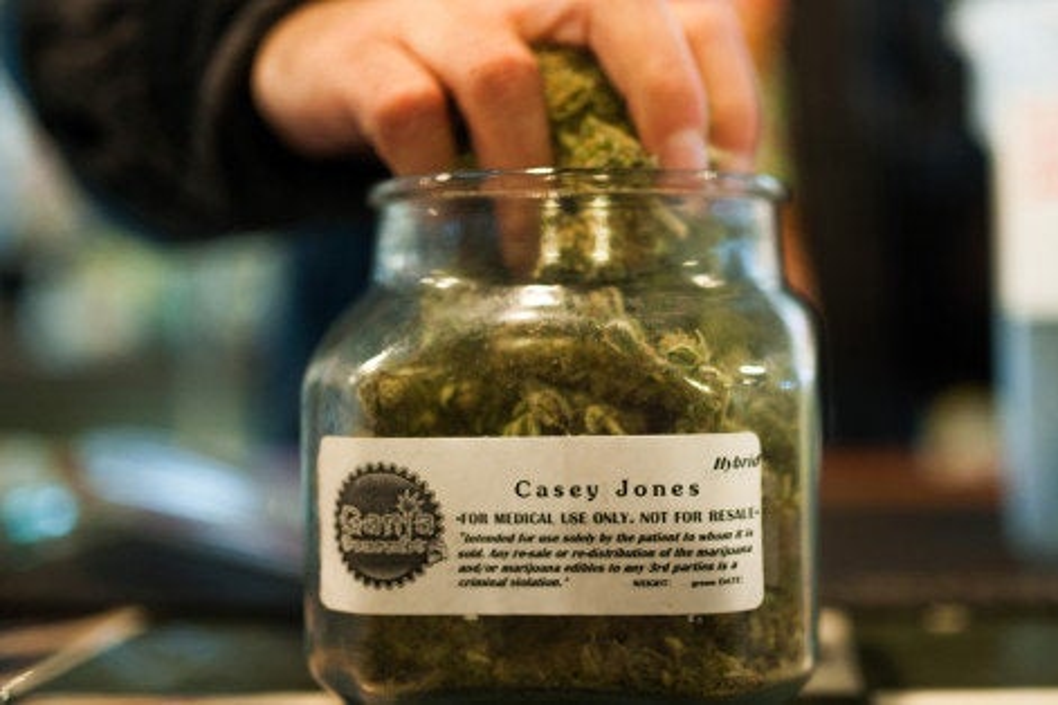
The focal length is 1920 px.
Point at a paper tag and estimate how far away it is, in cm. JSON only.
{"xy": [542, 524], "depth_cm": 44.3}
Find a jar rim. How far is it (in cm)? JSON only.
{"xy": [576, 185], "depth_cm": 46.2}
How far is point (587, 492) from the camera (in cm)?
44.2
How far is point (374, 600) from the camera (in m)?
0.453
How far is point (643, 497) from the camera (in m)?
0.443
